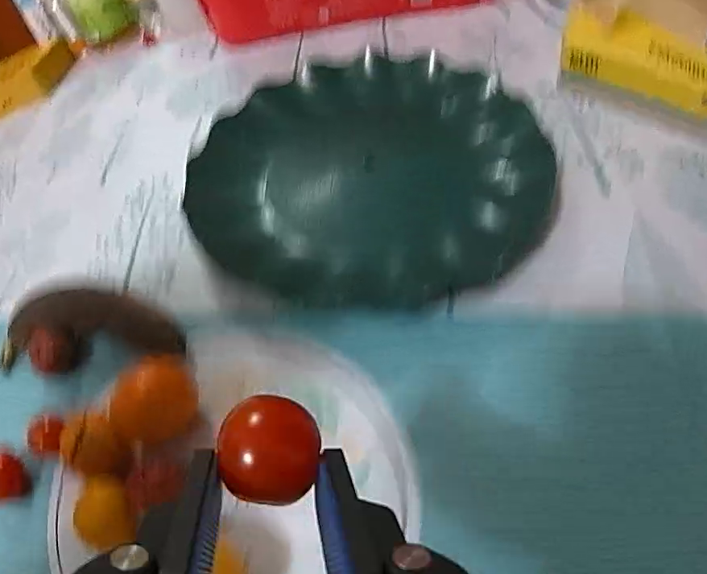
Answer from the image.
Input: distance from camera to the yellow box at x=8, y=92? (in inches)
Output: 19.4
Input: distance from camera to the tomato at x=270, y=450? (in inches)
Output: 4.2
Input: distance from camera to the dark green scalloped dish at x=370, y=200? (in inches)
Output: 11.9
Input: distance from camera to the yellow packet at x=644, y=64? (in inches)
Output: 11.4
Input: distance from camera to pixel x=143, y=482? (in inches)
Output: 7.9
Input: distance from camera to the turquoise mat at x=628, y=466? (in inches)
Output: 7.8
